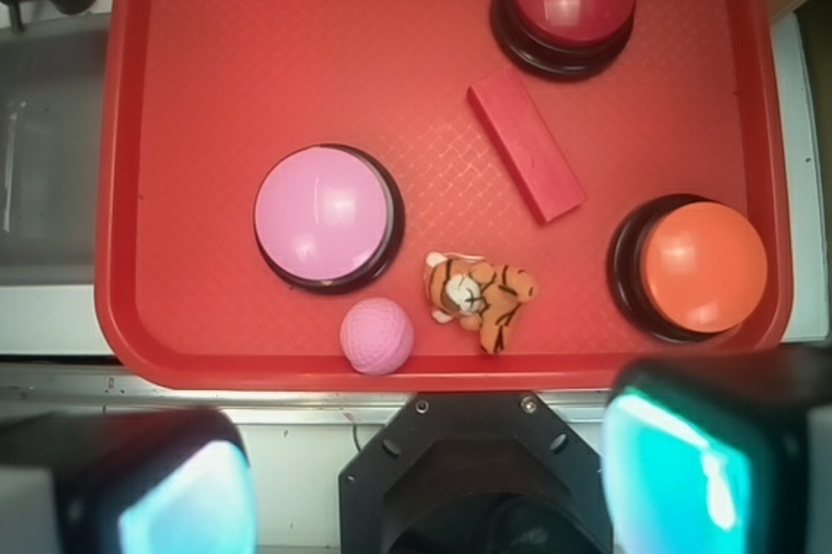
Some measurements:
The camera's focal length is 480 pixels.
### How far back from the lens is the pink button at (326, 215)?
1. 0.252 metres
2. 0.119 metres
1.

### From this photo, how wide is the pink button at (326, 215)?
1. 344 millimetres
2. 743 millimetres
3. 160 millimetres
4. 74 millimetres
4.

